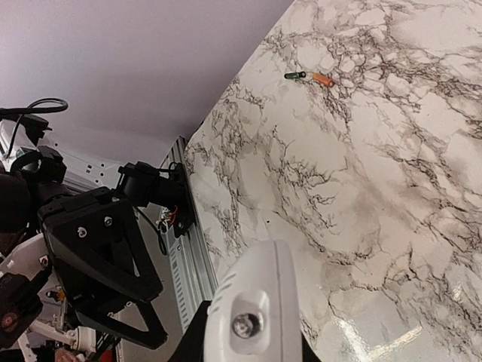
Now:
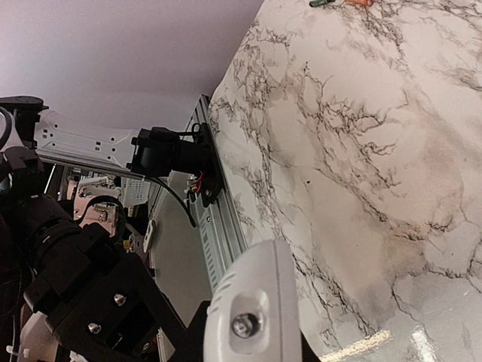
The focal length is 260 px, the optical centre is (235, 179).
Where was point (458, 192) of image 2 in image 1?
[376, 232]
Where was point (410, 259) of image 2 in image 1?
[341, 278]
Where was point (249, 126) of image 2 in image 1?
[222, 172]
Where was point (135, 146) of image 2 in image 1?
[121, 174]
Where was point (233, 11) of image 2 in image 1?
[217, 66]
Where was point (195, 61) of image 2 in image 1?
[178, 106]
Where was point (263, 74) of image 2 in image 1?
[238, 129]
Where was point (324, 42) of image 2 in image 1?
[291, 111]
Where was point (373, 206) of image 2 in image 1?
[316, 241]
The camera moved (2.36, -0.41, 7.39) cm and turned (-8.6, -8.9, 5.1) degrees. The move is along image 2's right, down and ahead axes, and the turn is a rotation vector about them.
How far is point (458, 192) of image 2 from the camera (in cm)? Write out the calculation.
Same point in image 1: (376, 232)
Lens distortion: too large to triangulate
Estimated depth ≈ 12.8 cm
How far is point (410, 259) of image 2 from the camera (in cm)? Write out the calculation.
Same point in image 1: (341, 278)
Lens distortion: too large to triangulate
Estimated depth ≈ 15.2 cm
